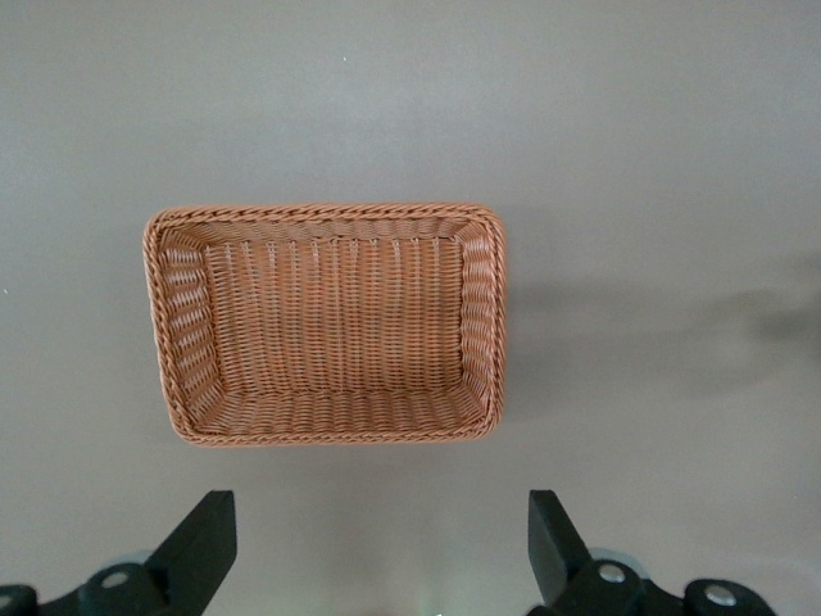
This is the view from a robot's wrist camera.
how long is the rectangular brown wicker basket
0.342 metres
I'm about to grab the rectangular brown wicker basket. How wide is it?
0.242 metres
